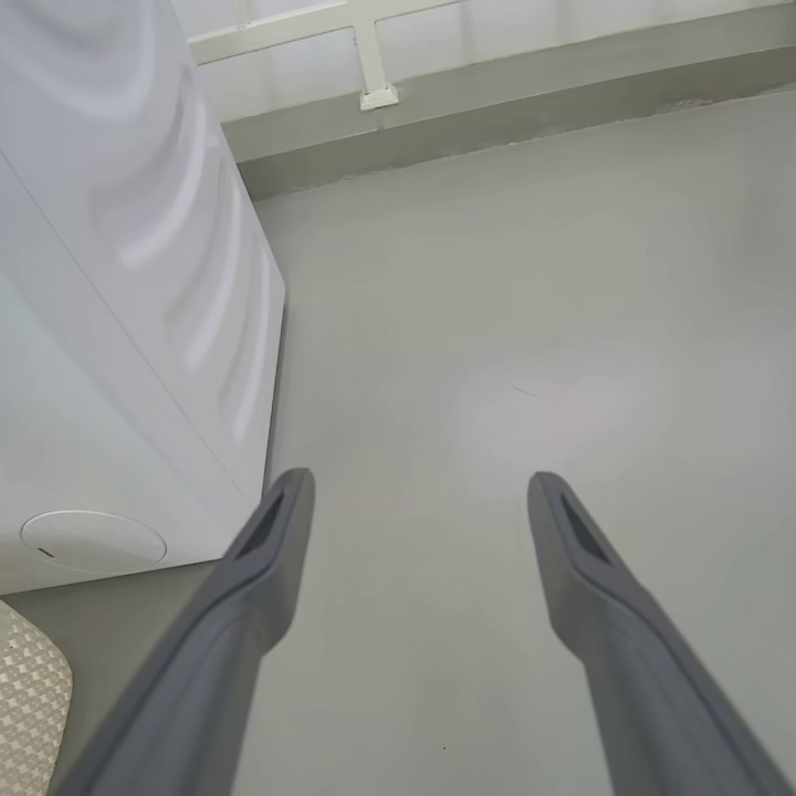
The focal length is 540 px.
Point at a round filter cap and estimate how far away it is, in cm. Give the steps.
Location: (93, 542)
Opposite edges: (22, 527), (161, 558)
Size in the image = √((161 − 22)² + (558 − 527)²) = 142 px
Physical size ≈ 8.7 cm
Distance from the camera = focal length × physical size ÷ size in the image = 540 × 8.7 ÷ 142 = 33.1 cm
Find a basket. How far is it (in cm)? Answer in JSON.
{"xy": [17, 693], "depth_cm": 30.2}
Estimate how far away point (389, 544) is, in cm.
38.7
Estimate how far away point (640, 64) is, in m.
0.67
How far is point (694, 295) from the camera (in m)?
0.48
